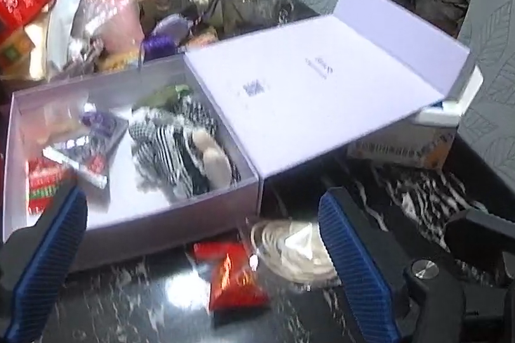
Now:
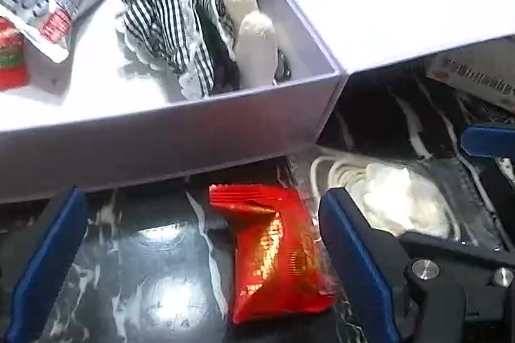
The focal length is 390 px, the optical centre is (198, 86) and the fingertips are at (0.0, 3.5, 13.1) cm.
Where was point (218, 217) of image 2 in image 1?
[203, 264]
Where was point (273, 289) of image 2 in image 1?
[227, 295]
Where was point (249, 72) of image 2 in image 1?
[214, 180]
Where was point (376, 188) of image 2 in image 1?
[292, 238]
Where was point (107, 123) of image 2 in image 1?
[134, 220]
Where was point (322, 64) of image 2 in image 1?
[251, 174]
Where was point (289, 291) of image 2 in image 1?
[237, 296]
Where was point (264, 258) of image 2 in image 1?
[222, 280]
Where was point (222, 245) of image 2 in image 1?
[207, 279]
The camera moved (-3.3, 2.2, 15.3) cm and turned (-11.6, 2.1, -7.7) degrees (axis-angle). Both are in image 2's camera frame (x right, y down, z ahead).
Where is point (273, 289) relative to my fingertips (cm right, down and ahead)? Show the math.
Same point in image 1: (227, 295)
Lens distortion: too large to triangulate
Depth ~ 13.1 cm
Right of the camera ~ 2.8 cm
Down from the camera ~ 7.7 cm
Offset = (right, down, depth) - fingertips = (2.8, 7.7, 13.1) - (0.0, 3.5, 13.1) = (2.8, 4.2, 0.0) cm
Between the fingers? no
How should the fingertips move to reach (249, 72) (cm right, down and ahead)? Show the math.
Same point in image 1: (214, 180)
Lens distortion: small
With the camera's turn undone = (214, 180) rotated by (11.6, -2.1, 7.7) degrees = (192, 100)
Disparity in x = 192 - 249 = -57 px
Pixels from centre = 192 - 198 = -6 px
Depth = (focal length * move right - pixels from centre * move ahead) / disparity = (390 * (-3.3) - (-6) * 15.3) / (-57) = (-1287 - (-91.8)) / (-57) = -1195.2 / (-57) = 21.0 cm
Right of the camera = (x - centre x) * depth / focal length = (249 - 198) * 21.0 / 390 = 2.7 cm
Down from the camera = (y - centre y) * depth / focal length = (72 - 86) * 21.0 / 390 = -0.8 cm
Offset = (right, down, depth) - fingertips = (2.7, -0.8, 21.0) - (0.0, 3.5, 13.1) = (2.7, -4.3, 7.9) cm
Between the fingers? no
